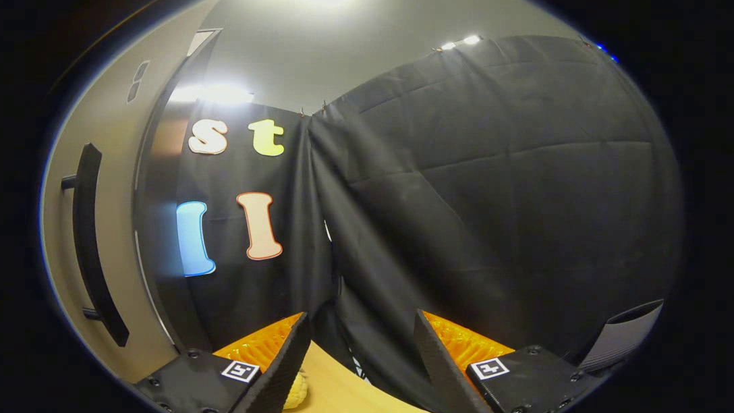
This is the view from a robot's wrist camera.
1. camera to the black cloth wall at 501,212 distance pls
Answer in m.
0.490 meters
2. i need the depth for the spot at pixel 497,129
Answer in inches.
19.6 inches
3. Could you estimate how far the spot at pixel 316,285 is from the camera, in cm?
86.9 centimeters
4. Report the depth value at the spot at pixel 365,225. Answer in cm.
85.3 centimeters
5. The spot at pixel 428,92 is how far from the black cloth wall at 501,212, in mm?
538 millimeters
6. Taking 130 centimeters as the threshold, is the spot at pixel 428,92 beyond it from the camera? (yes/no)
no
